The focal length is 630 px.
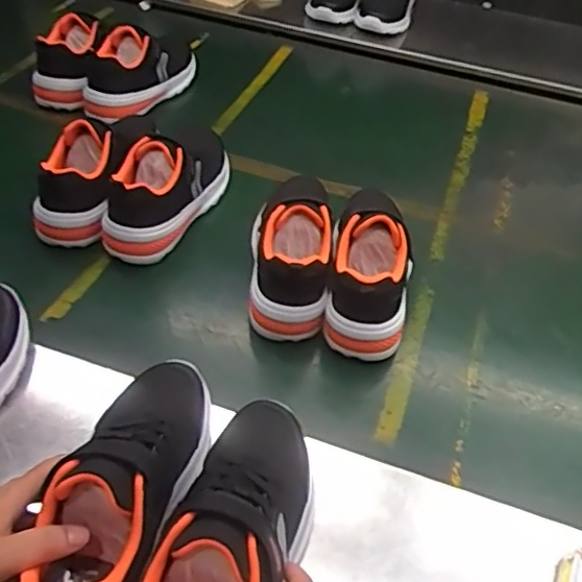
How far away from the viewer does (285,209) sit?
0.635 metres

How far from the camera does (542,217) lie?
820 millimetres

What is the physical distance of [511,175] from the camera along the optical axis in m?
0.876

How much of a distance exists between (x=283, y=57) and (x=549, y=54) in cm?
48.3

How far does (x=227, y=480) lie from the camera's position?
1.394ft

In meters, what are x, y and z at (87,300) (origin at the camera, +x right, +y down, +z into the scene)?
(-0.213, 0.010, 0.658)

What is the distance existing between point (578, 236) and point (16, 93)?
803 millimetres

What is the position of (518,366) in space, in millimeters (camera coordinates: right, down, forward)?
(236, 78, 654)

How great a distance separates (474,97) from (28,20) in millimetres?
736

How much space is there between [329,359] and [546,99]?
66.1 cm

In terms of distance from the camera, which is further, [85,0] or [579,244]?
[85,0]

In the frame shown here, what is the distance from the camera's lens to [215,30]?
1.074 m

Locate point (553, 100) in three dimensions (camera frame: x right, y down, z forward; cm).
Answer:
(43.2, -31.3, 102.3)

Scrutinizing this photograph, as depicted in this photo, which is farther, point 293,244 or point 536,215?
point 536,215

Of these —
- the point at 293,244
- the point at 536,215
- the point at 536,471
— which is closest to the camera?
the point at 536,471

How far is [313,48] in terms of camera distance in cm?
108.8

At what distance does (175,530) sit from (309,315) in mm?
281

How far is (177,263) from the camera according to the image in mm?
722

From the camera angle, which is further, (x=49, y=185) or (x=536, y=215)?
(x=536, y=215)

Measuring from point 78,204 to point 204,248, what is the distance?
149 mm

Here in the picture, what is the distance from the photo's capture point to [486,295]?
0.719 metres

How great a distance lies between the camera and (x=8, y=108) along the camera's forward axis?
864 millimetres

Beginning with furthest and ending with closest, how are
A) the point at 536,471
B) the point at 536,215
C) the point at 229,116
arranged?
the point at 229,116, the point at 536,215, the point at 536,471
